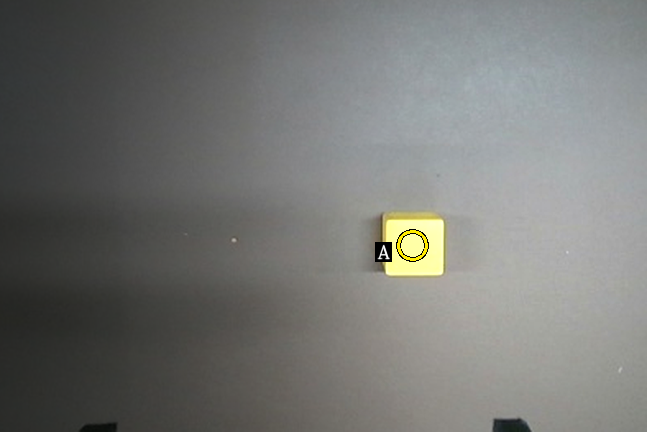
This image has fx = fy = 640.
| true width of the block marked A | 5.6 cm |
